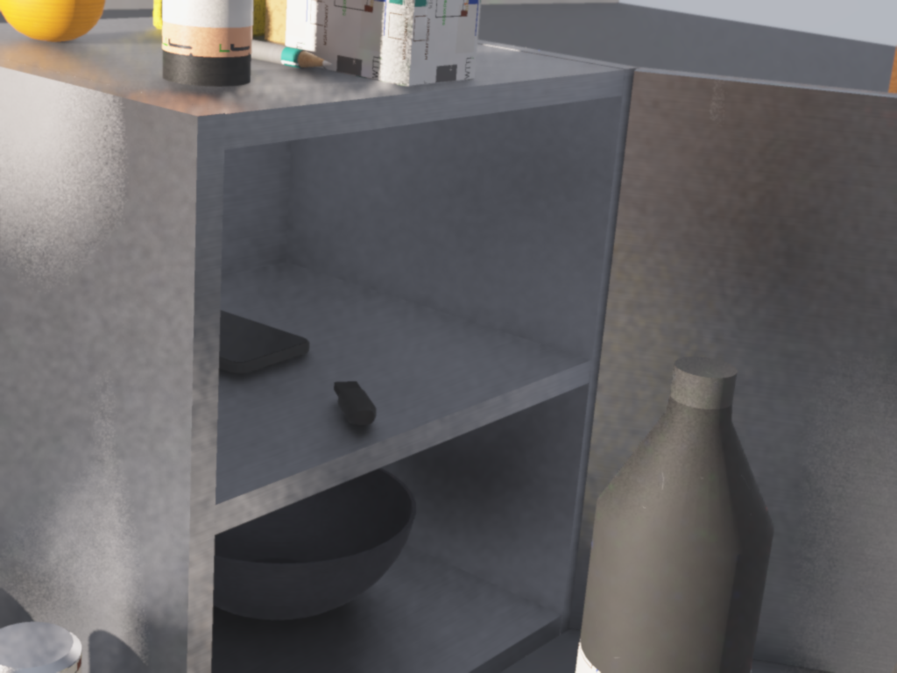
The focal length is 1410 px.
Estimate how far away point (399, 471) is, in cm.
110.7
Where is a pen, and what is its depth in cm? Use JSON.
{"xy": [286, 55], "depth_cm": 79.9}
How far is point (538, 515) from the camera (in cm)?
102.5
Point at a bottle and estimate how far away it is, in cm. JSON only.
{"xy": [680, 542], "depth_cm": 66.1}
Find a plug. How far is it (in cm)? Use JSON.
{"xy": [355, 403], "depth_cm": 82.1}
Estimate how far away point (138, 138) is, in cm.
66.4
